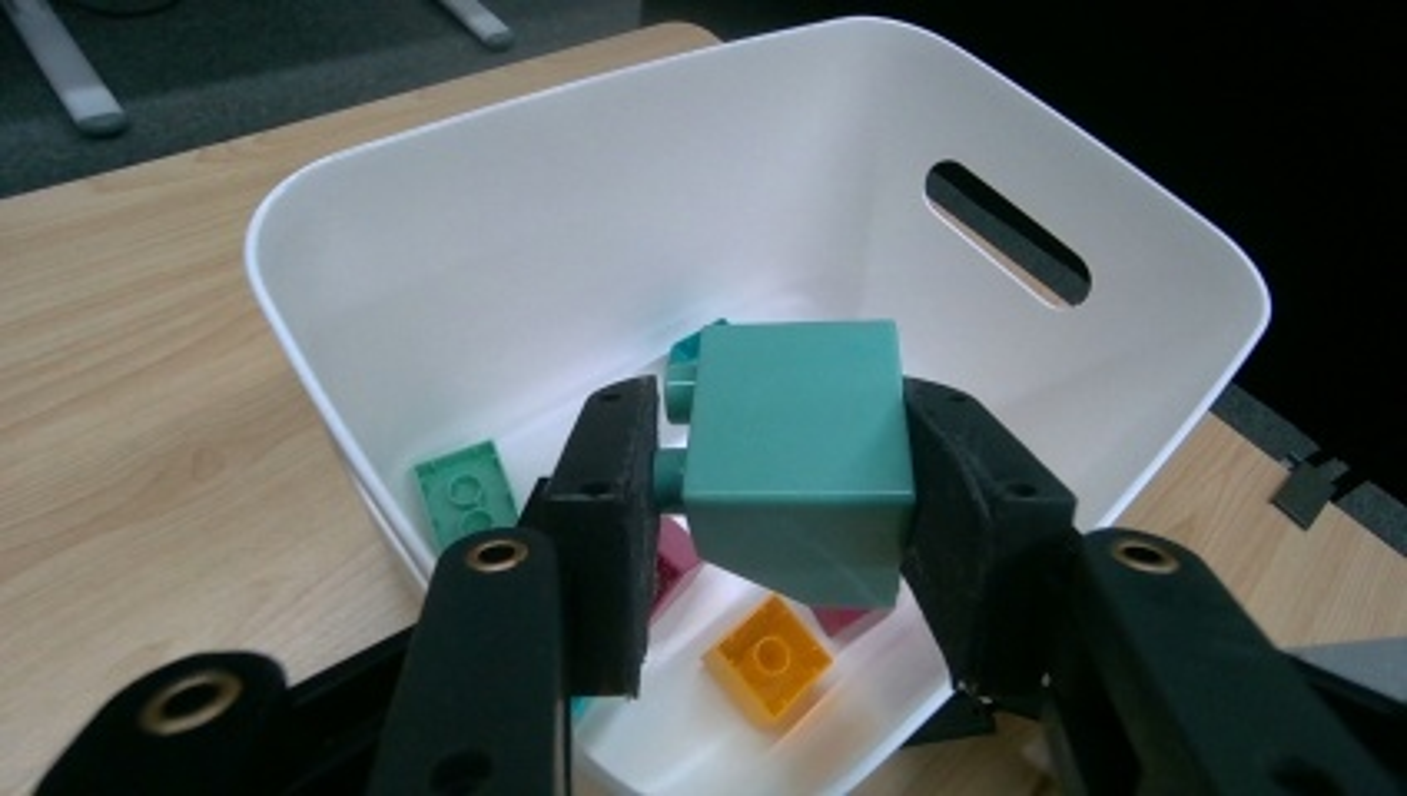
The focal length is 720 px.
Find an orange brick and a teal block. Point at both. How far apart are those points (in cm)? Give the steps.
Orange brick: at (768, 658), depth ≈ 25.3 cm
Teal block: at (466, 492), depth ≈ 26.2 cm
Difference across the image ≈ 12.3 cm
Depth difference = 26.2 − 25.3 = 0.9 cm
Total distance = √(difference across the image² + depth difference²) = √(12.3² + 0.9²) = 12.3 cm
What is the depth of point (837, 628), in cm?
27.6
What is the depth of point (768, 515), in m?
0.092
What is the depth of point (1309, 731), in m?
0.048
